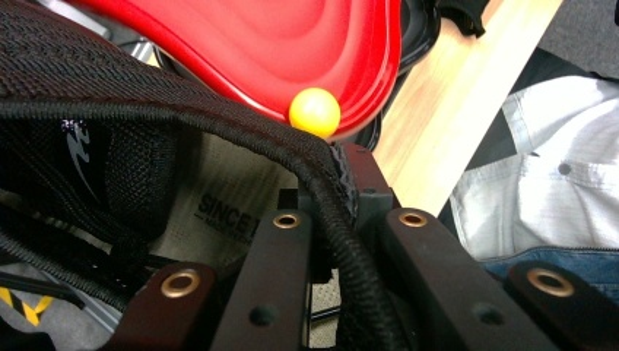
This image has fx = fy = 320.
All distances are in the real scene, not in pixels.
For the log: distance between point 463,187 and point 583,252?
18.7 cm.
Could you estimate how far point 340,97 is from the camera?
22.3 cm.
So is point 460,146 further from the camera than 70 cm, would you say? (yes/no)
No.
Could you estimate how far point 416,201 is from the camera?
50.5 cm.
